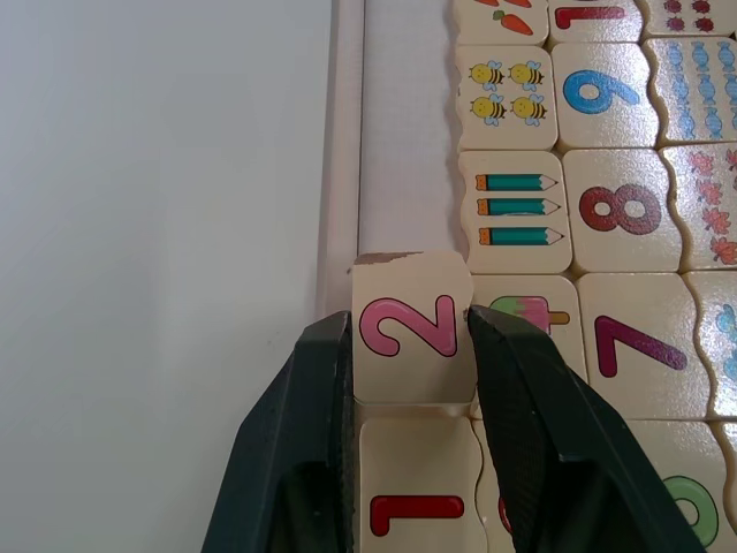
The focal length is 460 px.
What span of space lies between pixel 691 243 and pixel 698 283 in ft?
0.04

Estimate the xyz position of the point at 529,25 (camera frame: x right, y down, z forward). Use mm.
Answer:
(49, -77, 139)

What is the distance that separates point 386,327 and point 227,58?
10.8 cm

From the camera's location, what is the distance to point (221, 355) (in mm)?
118

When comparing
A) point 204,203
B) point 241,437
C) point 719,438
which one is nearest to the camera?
point 241,437

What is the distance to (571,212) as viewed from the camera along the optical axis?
121 mm

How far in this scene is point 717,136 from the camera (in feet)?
0.41

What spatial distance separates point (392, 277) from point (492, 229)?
1.41 inches

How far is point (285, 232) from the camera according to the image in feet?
0.42

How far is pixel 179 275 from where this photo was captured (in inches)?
4.94

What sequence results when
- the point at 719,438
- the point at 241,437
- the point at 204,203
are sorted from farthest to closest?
the point at 204,203 → the point at 719,438 → the point at 241,437

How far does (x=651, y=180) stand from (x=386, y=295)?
8.2 cm

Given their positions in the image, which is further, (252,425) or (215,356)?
(215,356)

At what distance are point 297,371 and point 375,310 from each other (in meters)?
0.03

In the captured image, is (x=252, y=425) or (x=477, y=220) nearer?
(x=252, y=425)

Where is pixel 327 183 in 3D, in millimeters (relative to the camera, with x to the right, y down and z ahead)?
(-12, -26, 131)

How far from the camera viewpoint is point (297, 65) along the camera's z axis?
0.474 ft

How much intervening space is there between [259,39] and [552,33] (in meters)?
0.09

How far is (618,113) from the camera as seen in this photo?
0.13m

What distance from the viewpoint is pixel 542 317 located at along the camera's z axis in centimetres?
11.3

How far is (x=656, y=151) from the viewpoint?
0.12 metres

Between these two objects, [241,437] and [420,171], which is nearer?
[241,437]

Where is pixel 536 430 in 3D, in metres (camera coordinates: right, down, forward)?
(0.023, 0.022, 0.063)
